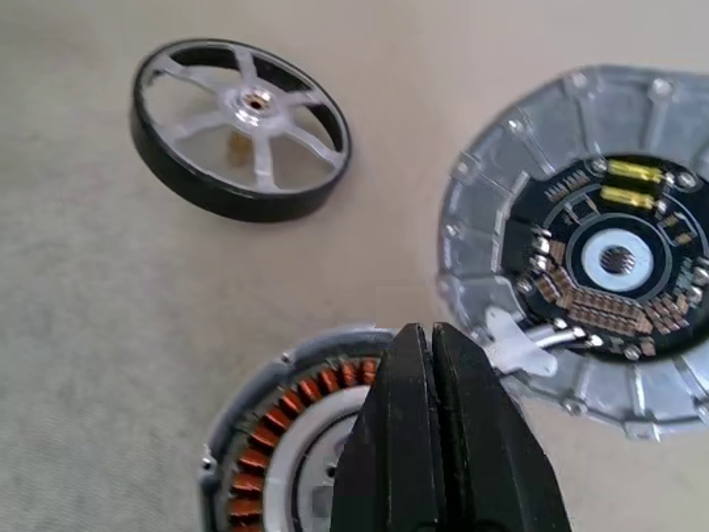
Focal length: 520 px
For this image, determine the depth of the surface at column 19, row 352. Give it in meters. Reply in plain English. I'd estimate 0.158 m.
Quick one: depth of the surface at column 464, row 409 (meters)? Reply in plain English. 0.072 m, roughly.
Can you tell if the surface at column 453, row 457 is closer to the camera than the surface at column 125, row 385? Yes
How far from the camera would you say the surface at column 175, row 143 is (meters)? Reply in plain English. Estimated at 0.173 m.
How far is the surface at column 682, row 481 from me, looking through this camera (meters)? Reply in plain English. I'd estimate 0.168 m.
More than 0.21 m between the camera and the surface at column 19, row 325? No
